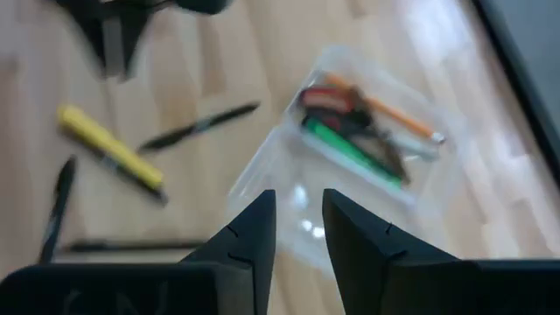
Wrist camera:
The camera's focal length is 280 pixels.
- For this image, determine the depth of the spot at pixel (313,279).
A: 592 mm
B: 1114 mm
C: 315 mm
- C
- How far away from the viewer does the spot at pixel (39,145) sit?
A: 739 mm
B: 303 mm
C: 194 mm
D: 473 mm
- B
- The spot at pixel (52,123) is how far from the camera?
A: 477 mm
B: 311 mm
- B
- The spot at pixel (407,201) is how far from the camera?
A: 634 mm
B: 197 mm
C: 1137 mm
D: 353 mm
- D
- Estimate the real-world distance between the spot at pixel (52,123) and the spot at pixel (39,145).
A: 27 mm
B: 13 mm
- A
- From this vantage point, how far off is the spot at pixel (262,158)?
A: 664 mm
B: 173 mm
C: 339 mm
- C
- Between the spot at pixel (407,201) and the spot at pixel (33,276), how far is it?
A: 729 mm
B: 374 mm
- B
